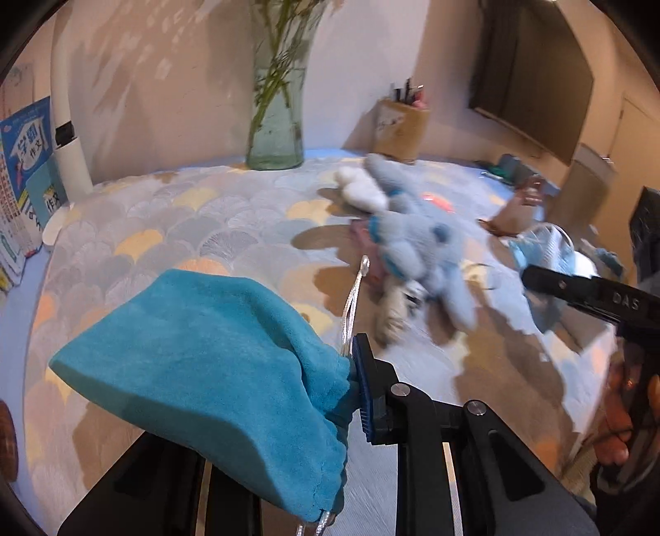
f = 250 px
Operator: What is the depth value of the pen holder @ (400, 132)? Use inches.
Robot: 15.1 inches
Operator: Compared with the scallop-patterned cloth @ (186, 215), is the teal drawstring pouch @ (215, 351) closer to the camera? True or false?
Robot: true
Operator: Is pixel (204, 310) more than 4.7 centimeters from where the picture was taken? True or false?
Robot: true
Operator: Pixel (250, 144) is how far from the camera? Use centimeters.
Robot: 32.5 centimeters
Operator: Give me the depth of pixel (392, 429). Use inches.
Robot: 2.5 inches
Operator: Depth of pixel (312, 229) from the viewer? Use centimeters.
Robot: 25.0 centimeters
